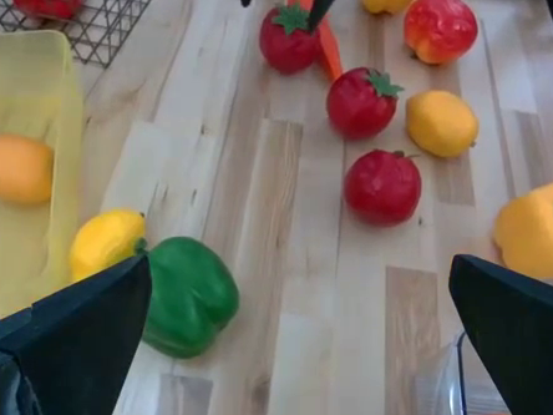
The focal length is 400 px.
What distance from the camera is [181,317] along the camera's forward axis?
262 mm

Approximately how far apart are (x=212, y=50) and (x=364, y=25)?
0.198 m

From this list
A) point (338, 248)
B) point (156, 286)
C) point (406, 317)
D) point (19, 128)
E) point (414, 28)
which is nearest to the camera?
point (156, 286)

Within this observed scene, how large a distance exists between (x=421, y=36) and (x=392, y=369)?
35.9 cm

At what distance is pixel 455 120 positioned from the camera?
1.263 feet

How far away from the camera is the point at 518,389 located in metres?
0.084

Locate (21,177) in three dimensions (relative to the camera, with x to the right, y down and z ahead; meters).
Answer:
(-0.208, -0.024, 0.321)

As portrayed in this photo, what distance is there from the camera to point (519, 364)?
0.083m

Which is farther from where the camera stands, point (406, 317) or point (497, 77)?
point (497, 77)

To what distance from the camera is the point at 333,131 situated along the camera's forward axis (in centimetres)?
42.9

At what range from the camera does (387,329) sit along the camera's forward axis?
1.097 ft

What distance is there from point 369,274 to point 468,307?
0.854ft

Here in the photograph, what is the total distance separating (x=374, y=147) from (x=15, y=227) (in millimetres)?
349

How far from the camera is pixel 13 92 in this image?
1.358 ft

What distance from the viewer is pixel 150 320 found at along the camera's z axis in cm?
26.2

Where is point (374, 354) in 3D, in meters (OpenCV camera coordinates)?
(0.078, 0.117, 0.324)

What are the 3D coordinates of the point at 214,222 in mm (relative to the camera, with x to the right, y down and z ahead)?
(-56, 14, 366)

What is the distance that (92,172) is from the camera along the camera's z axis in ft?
1.248

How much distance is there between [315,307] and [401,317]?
0.073m

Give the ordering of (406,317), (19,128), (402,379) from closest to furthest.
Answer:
(402,379) → (406,317) → (19,128)

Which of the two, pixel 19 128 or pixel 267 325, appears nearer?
pixel 267 325

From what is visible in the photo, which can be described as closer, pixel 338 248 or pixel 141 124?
pixel 338 248

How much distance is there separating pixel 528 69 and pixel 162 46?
0.446 metres
